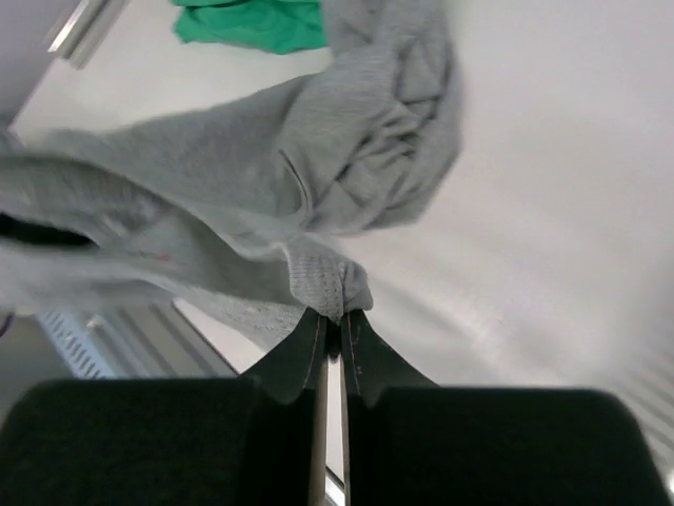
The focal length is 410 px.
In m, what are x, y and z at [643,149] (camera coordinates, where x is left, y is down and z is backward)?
(-0.211, -0.075, -0.280)

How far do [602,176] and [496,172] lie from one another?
0.071 m

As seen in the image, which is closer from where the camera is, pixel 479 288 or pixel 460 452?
pixel 460 452

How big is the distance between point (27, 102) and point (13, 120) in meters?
0.068

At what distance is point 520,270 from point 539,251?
1.9 centimetres

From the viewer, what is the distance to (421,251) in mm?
322

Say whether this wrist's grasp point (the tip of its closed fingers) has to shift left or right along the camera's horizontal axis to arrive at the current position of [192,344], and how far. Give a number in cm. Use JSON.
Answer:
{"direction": "left", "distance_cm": 13.6}

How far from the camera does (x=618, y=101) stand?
29.3cm

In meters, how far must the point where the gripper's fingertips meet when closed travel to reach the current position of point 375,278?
0.184

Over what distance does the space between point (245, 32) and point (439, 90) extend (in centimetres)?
22.8

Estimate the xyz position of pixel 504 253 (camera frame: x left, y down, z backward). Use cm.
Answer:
(-12.1, -0.4, -29.8)

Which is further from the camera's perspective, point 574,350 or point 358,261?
point 358,261

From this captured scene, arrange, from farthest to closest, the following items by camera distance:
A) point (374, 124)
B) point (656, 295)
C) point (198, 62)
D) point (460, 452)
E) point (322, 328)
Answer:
point (198, 62) → point (374, 124) → point (656, 295) → point (322, 328) → point (460, 452)

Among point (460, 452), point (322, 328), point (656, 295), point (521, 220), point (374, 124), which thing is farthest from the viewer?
point (374, 124)

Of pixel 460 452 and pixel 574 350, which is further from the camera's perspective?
pixel 574 350

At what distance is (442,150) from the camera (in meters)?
0.324

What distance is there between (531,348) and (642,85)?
8.00 inches

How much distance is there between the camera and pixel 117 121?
1.656 ft

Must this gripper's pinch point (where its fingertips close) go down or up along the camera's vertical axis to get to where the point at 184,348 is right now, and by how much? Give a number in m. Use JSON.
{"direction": "down", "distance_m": 0.067}

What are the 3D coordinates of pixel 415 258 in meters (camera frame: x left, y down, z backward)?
(-0.060, 0.000, -0.322)

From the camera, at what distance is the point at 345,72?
1.072 ft

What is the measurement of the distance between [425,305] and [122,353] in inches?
12.17

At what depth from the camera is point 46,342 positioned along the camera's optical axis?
18.17 inches

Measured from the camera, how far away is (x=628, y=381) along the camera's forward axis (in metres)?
0.253

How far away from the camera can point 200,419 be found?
0.106 ft

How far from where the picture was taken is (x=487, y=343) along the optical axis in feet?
0.947

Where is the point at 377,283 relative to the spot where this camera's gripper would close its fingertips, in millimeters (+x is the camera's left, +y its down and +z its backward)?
(-33, 2, -180)
